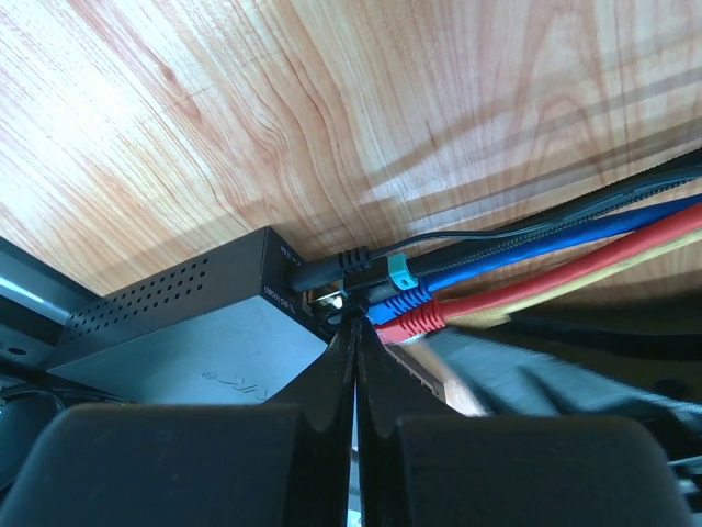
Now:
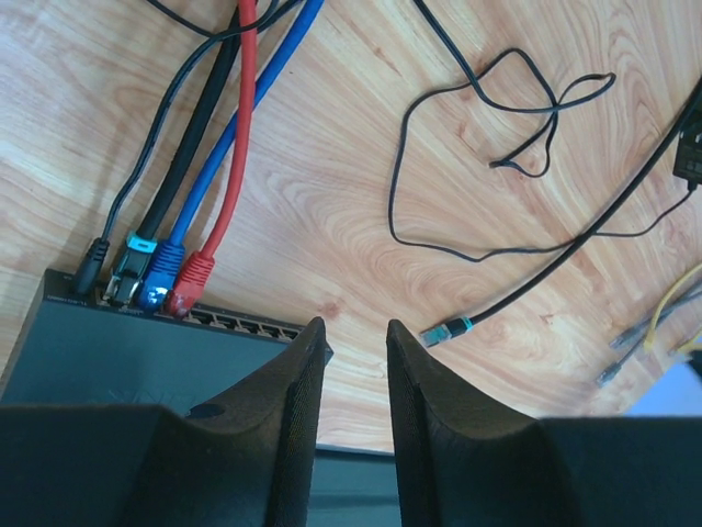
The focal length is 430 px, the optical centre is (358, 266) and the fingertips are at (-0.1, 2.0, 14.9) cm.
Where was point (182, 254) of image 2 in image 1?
[426, 301]
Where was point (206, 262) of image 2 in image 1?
[439, 321]
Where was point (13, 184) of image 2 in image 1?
[325, 130]
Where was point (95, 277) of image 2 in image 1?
[326, 284]
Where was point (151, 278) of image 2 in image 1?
[375, 309]
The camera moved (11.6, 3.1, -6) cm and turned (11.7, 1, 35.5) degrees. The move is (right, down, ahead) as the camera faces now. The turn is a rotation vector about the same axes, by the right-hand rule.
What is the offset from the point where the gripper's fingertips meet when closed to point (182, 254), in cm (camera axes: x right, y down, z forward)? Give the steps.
Same point in image 1: (426, 301)
Lens distortion: small
Corrected for the turn = (426, 301) rotated by (-11.7, -1, -35.5) degrees = (455, 340)
Parallax in x = 455 - 182 = 273 px
Pixels from centre = 455 - 358 = 97 px
Depth = (focal length * move right - pixels from centre * move ahead) / parallax = (430 * 11.6 - 97 * (-6)) / 273 = (4988 - (-582)) / 273 = 5570 / 273 = 20.4 cm
Right of the camera = (x - centre x) * depth / focal length = (182 - 358) * 20.4 / 430 = -8.3 cm
Down from the camera = (y - centre y) * depth / focal length = (254 - 266) * 20.4 / 430 = -0.6 cm
Offset = (right, down, depth) - fingertips = (-8.3, -0.6, 20.4) - (-0.1, 2.0, 14.9) = (-8.2, -2.6, 5.5) cm
Between the fingers? no
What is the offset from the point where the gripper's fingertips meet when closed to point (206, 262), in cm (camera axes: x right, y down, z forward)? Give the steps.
Same point in image 1: (439, 321)
Lens distortion: small
Corrected for the turn = (439, 321) rotated by (-11.7, -1, -35.5) degrees = (479, 350)
Parallax in x = 479 - 206 = 273 px
Pixels from centre = 479 - 358 = 121 px
Depth = (focal length * move right - pixels from centre * move ahead) / parallax = (430 * 11.6 - 121 * (-6)) / 273 = (4988 - (-726)) / 273 = 5714 / 273 = 20.9 cm
Right of the camera = (x - centre x) * depth / focal length = (206 - 358) * 20.9 / 430 = -7.4 cm
Down from the camera = (y - centre y) * depth / focal length = (262 - 266) * 20.9 / 430 = -0.2 cm
Offset = (right, down, depth) - fingertips = (-7.4, -0.2, 20.9) - (-0.1, 2.0, 14.9) = (-7.3, -2.2, 6.0) cm
Between the fingers? no
